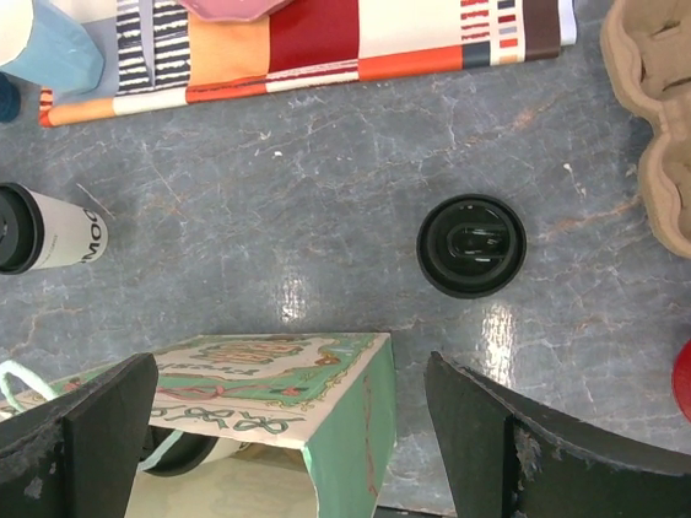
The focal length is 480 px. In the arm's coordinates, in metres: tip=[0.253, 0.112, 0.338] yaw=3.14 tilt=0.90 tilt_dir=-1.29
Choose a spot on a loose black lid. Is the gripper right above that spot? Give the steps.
Loose black lid: at (471, 246)
Going straight down, the gripper lands at: (405, 312)
Gap right in the image ≈ 0.060 m
Gap up in the image ≈ 0.058 m
Image right, in the arm's axes = (cos(yaw), sin(yaw)) = (cos(3.14), sin(3.14)) = (-1.000, 0.002)
Image up, in the arm's axes = (-sin(yaw), cos(yaw)) = (-0.002, -1.000)
Move = gap right × image right + gap up × image up = 0.060 × (-1.000, 0.002) + 0.058 × (-0.002, -1.000) = (-0.060, -0.058) m
Goal = tip + move = (0.253, 0.112) + (-0.060, -0.058) = (0.193, 0.054) m
Distance to move = √((-0.060)² + (-0.058)²) = 0.083 m
Lined up (within 0.02 m)? 0.083 ≥ 0.02, so no
